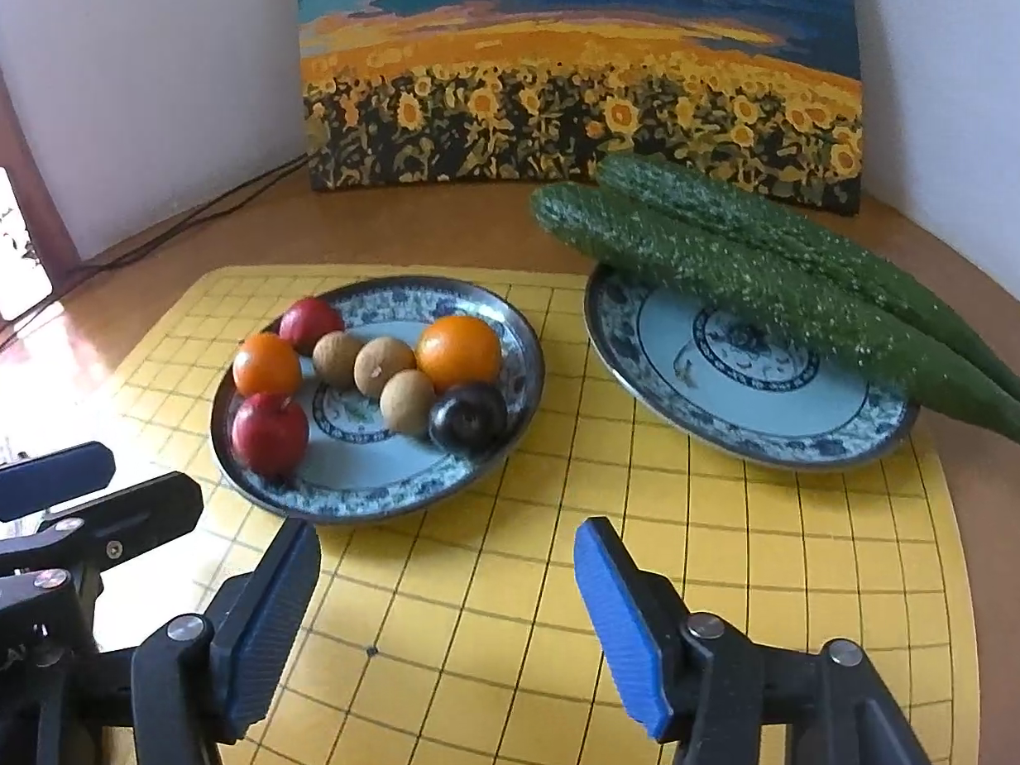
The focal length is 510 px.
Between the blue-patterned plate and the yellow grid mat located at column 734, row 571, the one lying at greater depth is the blue-patterned plate.
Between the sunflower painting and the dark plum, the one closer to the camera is the dark plum.
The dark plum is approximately 2.8 centimetres in width.
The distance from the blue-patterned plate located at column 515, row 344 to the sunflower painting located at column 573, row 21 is 29.1 centimetres.
